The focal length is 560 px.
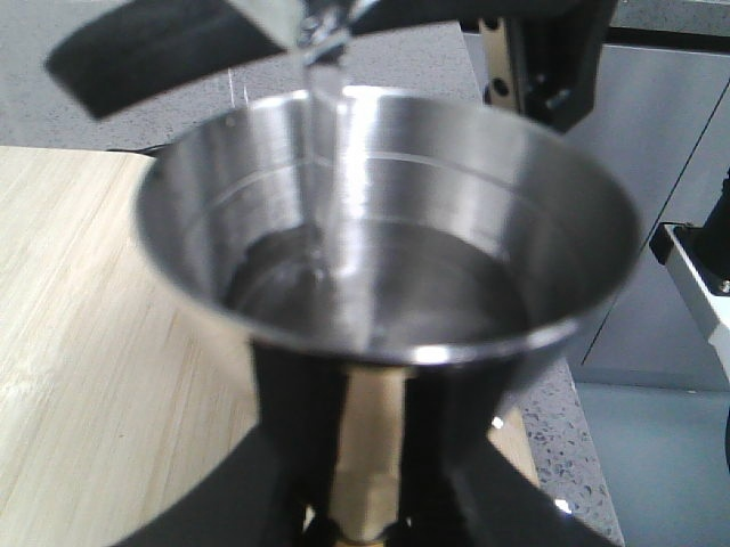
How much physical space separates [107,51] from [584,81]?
0.298 feet

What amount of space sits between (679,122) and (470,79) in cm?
45.8

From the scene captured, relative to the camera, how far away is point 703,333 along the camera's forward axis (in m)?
0.416

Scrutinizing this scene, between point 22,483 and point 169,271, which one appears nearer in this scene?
point 169,271

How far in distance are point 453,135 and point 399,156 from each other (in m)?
0.013

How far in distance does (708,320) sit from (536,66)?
14.71 inches

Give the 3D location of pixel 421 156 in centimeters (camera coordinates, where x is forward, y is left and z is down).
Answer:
(12.4, -1.2, -2.1)

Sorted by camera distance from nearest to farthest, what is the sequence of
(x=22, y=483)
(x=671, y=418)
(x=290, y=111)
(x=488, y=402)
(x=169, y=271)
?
(x=488, y=402) → (x=169, y=271) → (x=290, y=111) → (x=22, y=483) → (x=671, y=418)

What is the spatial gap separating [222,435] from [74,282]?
0.100m

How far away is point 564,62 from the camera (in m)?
0.112

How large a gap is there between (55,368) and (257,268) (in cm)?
12.7

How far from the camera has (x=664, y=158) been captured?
2.643ft

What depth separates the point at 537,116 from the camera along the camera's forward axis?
0.116 metres

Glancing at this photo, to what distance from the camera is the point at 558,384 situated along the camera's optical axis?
230 millimetres

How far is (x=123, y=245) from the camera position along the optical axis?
254 millimetres

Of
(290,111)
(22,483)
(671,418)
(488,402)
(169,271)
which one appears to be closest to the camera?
(488,402)

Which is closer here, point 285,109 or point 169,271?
point 169,271

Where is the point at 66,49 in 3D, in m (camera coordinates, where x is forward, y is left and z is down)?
(0.066, 0.034, -0.023)

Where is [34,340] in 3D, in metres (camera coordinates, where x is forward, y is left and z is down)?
(0.211, 0.123, 0.033)

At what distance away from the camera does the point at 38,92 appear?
0.389 meters

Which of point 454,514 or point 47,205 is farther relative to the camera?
point 47,205

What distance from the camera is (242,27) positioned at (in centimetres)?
6.7

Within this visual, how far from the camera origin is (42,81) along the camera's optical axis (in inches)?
15.77
